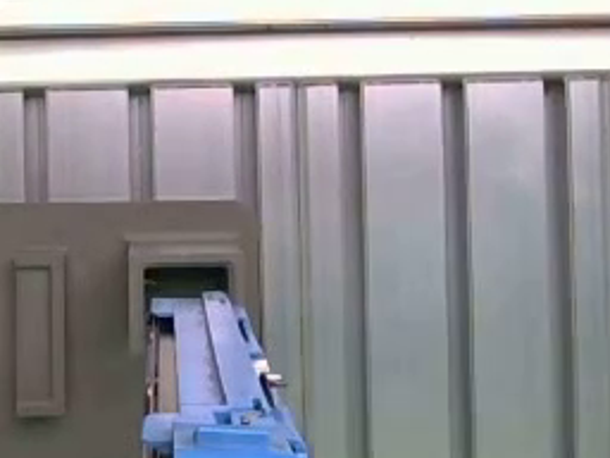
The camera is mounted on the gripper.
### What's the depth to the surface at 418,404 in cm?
Roughly 37.9 centimetres.

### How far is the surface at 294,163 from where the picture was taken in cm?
Roughly 36.2 centimetres.

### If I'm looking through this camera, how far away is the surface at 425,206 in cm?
Roughly 37.2 centimetres.

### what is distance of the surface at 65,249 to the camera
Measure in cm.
Roughly 33.8 centimetres.

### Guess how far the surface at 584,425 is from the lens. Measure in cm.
Roughly 39.1 centimetres.

